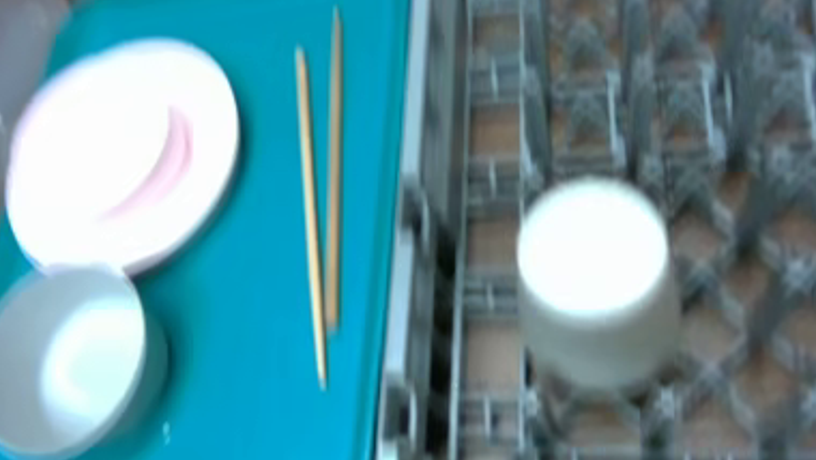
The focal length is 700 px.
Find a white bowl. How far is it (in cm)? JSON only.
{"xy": [67, 372], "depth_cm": 45.6}
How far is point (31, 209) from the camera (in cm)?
49.6
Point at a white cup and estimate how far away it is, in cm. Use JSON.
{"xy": [598, 280], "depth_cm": 25.4}
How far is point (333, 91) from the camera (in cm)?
47.6
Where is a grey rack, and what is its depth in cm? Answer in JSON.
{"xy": [802, 59], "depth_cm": 38.1}
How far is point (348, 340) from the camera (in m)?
0.413
